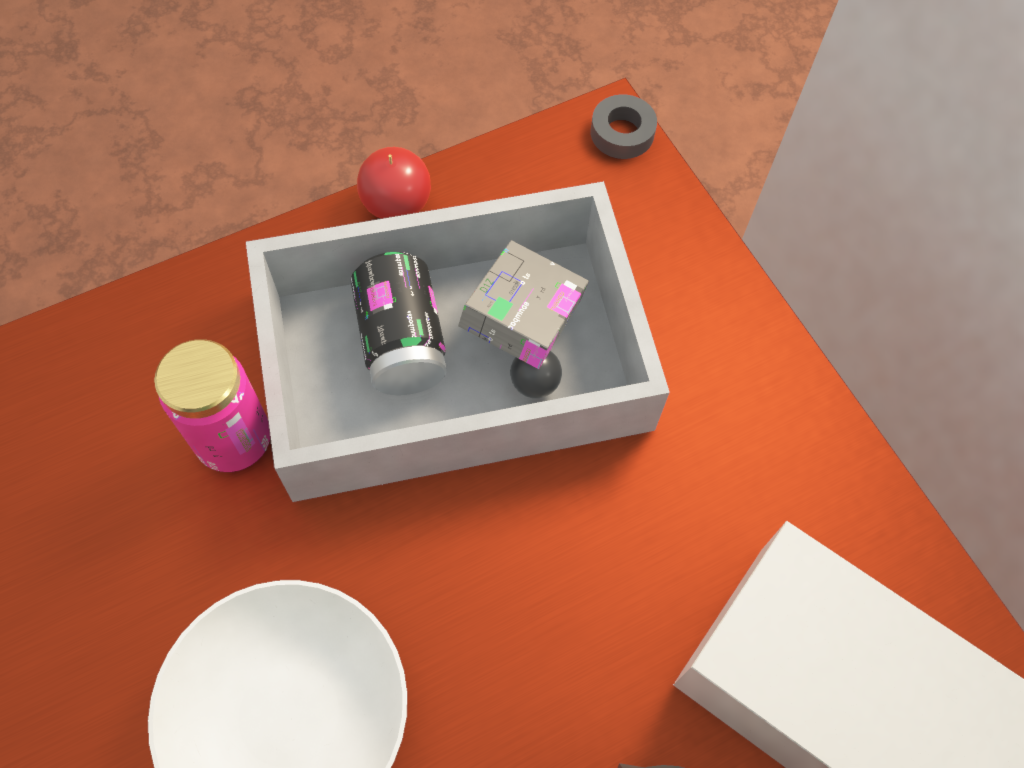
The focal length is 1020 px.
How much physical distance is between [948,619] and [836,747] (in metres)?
0.176

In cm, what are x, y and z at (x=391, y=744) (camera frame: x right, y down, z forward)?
(-8.3, 24.8, 70.5)

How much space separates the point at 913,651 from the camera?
0.699m

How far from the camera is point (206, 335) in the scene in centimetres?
87.5

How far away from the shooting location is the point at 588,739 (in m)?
0.741

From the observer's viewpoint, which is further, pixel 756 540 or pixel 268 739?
pixel 756 540

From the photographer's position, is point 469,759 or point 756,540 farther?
point 756,540

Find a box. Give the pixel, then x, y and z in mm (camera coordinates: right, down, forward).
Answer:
[523, 304], at (9, -63, 812)

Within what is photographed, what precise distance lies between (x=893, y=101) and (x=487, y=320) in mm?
567

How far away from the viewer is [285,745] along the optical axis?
2.400 ft

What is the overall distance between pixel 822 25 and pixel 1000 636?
61.50 inches

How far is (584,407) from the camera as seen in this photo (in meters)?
0.772

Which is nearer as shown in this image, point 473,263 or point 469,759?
point 469,759

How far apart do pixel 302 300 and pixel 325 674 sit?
1.051 ft

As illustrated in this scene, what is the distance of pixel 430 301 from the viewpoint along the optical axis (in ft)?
2.735

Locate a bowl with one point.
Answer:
(280, 685)

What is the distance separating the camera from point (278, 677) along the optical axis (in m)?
0.751

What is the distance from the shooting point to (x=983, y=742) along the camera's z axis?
26.54 inches

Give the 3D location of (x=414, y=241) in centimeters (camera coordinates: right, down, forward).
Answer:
(-8.2, -12.0, 85.8)
